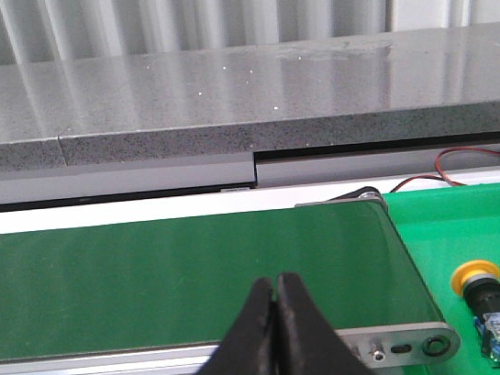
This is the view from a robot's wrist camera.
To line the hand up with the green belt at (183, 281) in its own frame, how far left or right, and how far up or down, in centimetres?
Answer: Move the gripper 5.8 centimeters left and 8.3 centimeters down.
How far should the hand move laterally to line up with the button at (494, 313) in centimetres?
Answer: Just about 13.3 centimeters right.
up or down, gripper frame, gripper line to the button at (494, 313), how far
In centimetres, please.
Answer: You need 9.7 centimeters down.
